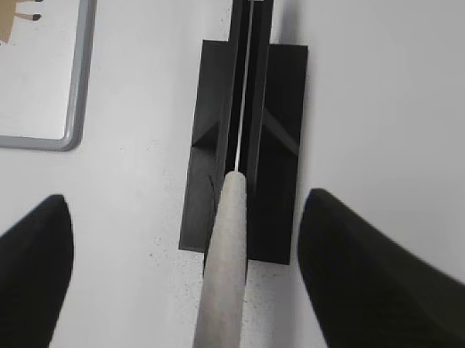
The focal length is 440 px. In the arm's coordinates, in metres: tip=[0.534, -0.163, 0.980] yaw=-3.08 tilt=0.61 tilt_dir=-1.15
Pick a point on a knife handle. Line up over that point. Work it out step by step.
Knife handle: at (230, 268)
Going straight down, the gripper lands at: (221, 218)
Error right in the picture ≈ 0.004 m
Error up in the picture ≈ -0.019 m
Picture right, in the arm's axes = (cos(yaw), sin(yaw)) = (cos(-3.08), sin(-3.08)) = (-0.998, -0.062)
Picture up, in the arm's axes = (-sin(yaw), cos(yaw)) = (0.062, -0.998)
Move = error right × picture right + error up × picture up = 0.004 × (-0.998, -0.062) + (-0.019) × (0.062, -0.998) = (-0.005, 0.019) m
New position = tip + move = (0.534, -0.163) + (-0.005, 0.019) = (0.529, -0.144) m
Distance to move = √((-0.005)² + 0.019²) = 0.01965 m
Lined up to begin with (within 0.02 m)? 0.01965 < 0.02, so yes
